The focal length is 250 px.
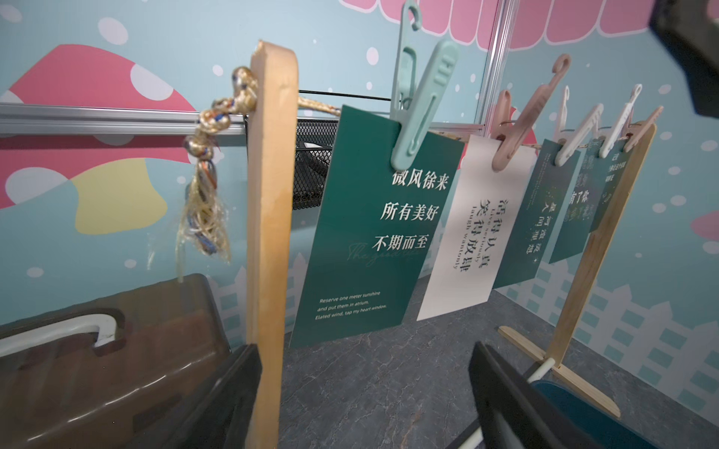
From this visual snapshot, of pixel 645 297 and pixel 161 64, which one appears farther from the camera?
pixel 645 297

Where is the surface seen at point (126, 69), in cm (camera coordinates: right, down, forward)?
(-31.3, -18.4, 33.1)

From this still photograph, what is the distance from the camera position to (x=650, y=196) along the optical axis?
509mm

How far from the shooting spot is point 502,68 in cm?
69.7

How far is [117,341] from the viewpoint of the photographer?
0.264m

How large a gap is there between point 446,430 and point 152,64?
68.0 cm

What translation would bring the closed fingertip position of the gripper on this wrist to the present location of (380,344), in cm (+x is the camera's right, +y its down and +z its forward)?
(3.9, 21.2, 46.0)

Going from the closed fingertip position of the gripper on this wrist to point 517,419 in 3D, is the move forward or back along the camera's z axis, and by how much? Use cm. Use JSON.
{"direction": "back", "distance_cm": 2.7}

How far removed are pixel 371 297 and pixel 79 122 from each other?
403 millimetres

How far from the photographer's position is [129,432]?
221 millimetres

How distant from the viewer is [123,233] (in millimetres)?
379

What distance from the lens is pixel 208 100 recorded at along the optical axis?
1.278 ft

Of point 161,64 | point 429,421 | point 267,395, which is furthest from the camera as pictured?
point 429,421

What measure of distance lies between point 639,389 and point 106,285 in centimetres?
98.7

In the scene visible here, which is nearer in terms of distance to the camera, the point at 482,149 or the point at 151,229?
the point at 482,149

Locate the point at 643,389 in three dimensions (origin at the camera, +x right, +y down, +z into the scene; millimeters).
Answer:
(565, 326, 505)

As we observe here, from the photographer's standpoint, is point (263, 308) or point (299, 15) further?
point (299, 15)

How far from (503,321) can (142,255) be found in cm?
78.5

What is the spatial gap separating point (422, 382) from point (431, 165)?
1.553 ft

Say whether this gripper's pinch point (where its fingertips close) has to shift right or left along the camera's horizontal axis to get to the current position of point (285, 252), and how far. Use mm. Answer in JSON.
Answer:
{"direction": "left", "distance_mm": 31}

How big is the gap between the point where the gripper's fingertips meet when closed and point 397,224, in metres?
0.081

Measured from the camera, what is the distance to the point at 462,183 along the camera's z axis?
7.03 inches

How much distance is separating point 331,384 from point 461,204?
43.0 centimetres

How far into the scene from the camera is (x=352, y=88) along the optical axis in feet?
1.706

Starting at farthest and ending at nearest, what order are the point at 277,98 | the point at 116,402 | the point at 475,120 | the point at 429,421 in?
the point at 475,120, the point at 429,421, the point at 116,402, the point at 277,98

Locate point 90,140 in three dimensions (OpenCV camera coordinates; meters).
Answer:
(-0.360, -0.096, 0.331)

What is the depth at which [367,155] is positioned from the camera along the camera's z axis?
0.422 feet
